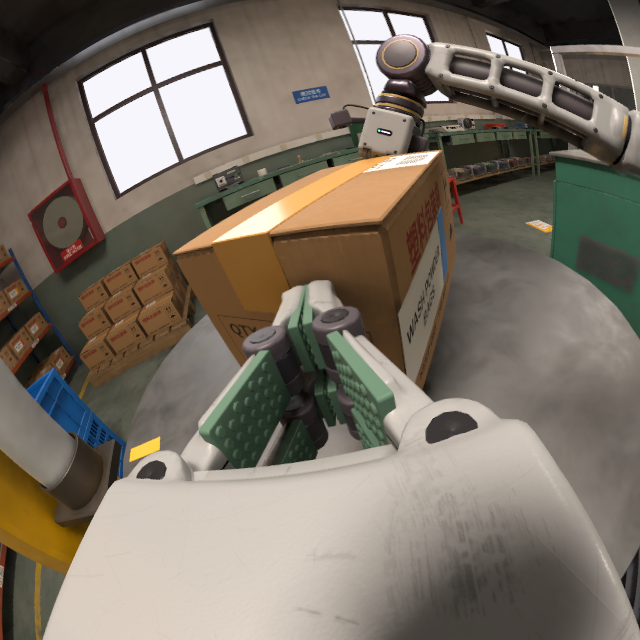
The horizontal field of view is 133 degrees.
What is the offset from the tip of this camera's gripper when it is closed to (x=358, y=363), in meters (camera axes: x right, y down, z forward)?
(0.008, -0.001, -0.067)

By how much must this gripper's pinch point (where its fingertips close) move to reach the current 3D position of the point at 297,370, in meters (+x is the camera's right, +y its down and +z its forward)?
(-0.008, 0.006, -0.037)

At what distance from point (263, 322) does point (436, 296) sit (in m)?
0.125

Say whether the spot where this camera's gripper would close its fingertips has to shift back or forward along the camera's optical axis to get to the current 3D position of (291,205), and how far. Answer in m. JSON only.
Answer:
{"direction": "forward", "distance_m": 0.032}

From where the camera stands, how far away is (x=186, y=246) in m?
0.179

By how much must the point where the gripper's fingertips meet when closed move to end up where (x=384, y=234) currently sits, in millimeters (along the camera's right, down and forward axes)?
(24, -43, -29)

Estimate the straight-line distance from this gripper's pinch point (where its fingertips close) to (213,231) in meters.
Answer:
0.124

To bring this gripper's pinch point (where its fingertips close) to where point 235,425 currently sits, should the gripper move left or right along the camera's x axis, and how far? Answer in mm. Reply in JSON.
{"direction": "left", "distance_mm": 21}

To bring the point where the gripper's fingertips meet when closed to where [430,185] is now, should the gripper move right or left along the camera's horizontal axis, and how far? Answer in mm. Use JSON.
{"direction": "right", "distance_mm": 78}

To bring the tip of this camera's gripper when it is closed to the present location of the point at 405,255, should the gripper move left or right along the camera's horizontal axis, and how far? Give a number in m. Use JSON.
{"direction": "right", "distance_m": 0.038}

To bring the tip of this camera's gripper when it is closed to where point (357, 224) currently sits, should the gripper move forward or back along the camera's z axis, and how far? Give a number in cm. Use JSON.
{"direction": "back", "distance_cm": 2.8}

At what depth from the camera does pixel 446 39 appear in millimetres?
2293

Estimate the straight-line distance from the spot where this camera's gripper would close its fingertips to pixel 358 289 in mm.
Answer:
30

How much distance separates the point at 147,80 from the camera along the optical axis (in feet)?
5.538

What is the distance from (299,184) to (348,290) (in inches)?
7.04

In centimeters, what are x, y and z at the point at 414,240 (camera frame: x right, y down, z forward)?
(4.8, -4.1, 13.2)

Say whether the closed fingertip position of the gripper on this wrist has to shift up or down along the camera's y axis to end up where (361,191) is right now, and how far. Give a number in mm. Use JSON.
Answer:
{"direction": "up", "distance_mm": 83}

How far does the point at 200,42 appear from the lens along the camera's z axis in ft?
5.481

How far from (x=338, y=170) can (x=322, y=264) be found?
18.9 cm

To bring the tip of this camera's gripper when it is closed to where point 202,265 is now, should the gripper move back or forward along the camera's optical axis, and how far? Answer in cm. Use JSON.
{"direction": "forward", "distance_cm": 4.1}
